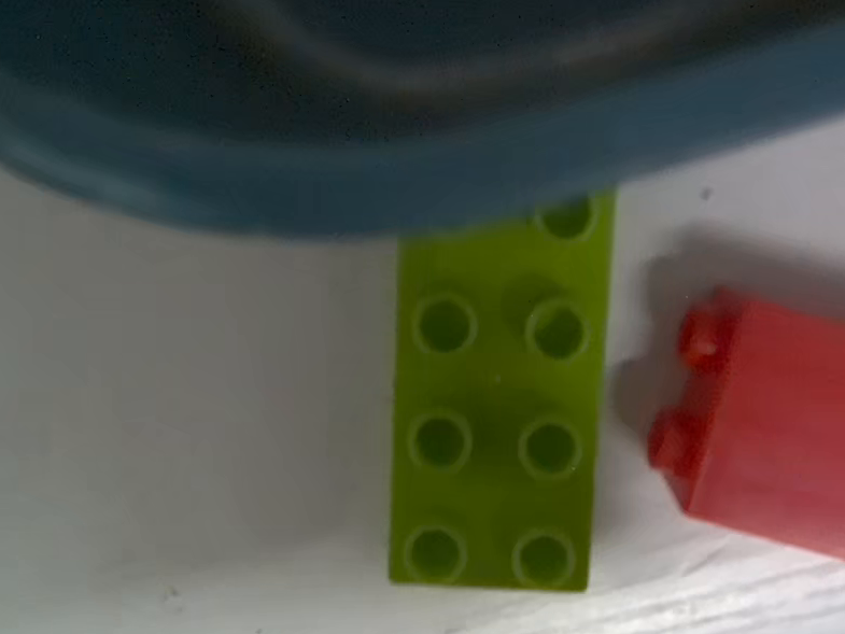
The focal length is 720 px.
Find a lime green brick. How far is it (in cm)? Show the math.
Position in the image: (503, 290)
Edge pixels: (395, 383), (601, 392)
Span in the image = √((601 - 395)² + (392 - 383)²) = 206 px
Real span ≈ 3.0 cm
Distance from the camera = focal length · real span / span in the image = 720 · 3.0 / 206 = 10.5 cm
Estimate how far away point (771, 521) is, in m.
0.107
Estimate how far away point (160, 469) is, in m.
0.118
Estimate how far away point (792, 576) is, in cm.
12.3
